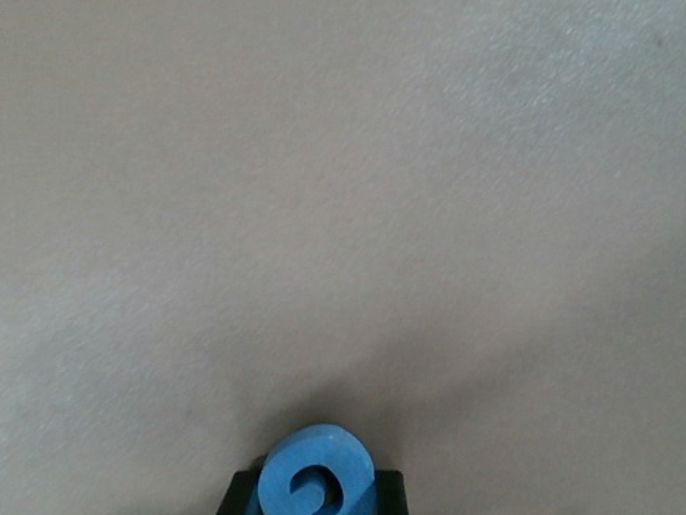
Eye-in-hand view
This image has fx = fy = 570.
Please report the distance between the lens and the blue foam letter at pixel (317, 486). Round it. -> 6in.
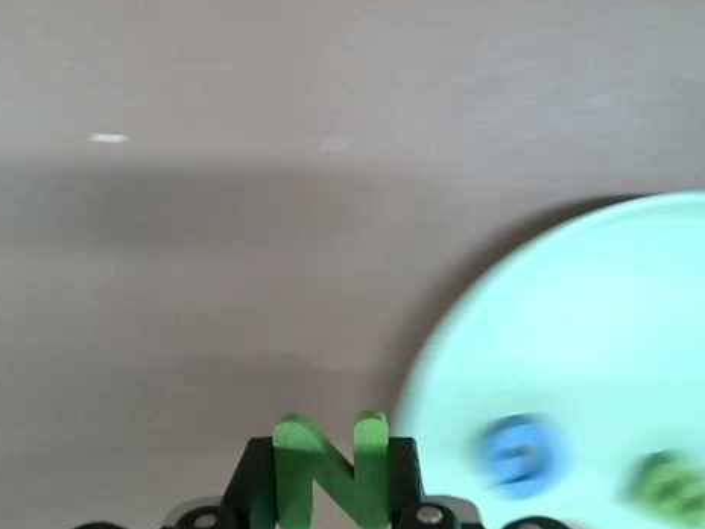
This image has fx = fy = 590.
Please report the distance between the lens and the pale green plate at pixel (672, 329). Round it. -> 9in.
